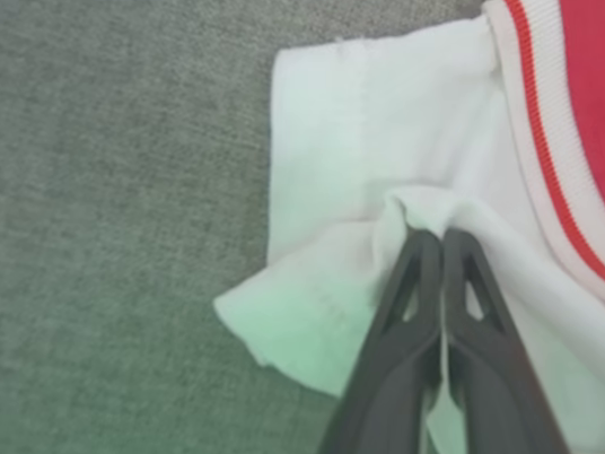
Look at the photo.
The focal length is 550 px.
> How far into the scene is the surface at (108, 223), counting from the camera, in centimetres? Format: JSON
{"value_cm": 11.2}
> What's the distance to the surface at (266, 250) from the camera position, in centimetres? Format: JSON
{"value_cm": 11.4}
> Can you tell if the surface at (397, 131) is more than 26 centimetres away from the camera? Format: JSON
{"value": false}
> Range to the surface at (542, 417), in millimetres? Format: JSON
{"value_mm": 63}
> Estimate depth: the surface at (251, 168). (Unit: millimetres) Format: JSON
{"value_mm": 114}
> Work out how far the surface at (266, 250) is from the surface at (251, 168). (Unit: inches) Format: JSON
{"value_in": 0.6}
